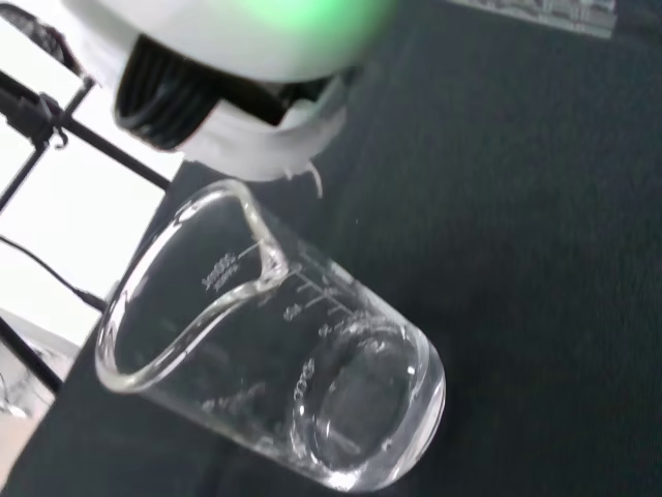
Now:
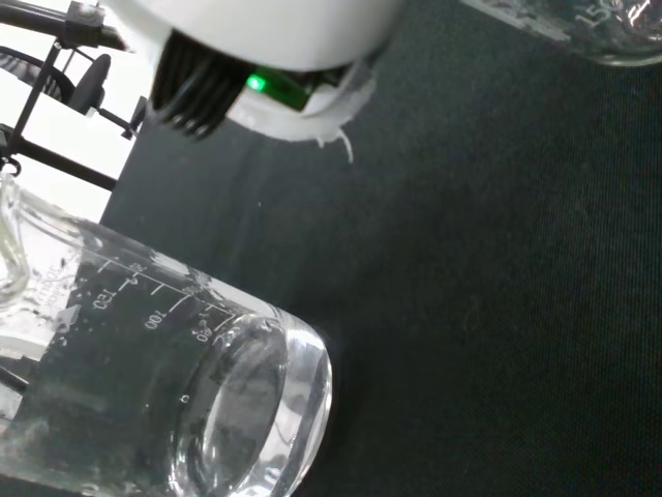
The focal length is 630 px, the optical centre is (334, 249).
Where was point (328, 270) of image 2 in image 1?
[435, 291]
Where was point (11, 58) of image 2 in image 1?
[28, 18]
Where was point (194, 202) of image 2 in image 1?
[277, 206]
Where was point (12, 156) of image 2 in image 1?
[62, 130]
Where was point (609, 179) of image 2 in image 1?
out of view
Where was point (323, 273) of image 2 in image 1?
[429, 293]
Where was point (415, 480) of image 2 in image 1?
[531, 475]
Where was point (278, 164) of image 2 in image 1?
[375, 187]
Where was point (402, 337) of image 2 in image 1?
[516, 359]
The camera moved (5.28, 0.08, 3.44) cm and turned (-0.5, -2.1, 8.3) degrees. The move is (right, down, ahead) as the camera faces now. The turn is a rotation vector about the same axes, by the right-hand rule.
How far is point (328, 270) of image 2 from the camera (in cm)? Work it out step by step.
Match in image 1: (435, 291)
Lens distortion: small
Without the rotation = (435, 291) rotated by (0.5, 2.1, -8.3) degrees = (463, 269)
Shift in x = 463 - 328 = 135 px
Pixels from centre = 463 - 334 = 129 px
Depth = (focal length * move right - pixels from centre * move ahead) / shift = (630 * 5.28 - 129 * 3.44) / 135 = (3326.4 - 443.76) / 135 = 2882.64 / 135 = 21.4 cm
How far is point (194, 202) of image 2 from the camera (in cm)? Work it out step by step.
Match in image 1: (277, 206)
Lens distortion: small
Without the rotation = (277, 206) rotated by (0.5, 2.1, -8.3) degrees = (294, 208)
Shift in x = 294 - 194 = 100 px
Pixels from centre = 294 - 334 = -40 px
Depth = (focal length * move right - pixels from centre * move ahead) / shift = (630 * 5.28 - (-40) * 3.44) / 100 = (3326.4 - (-137.6)) / 100 = 3464 / 100 = 34.6 cm
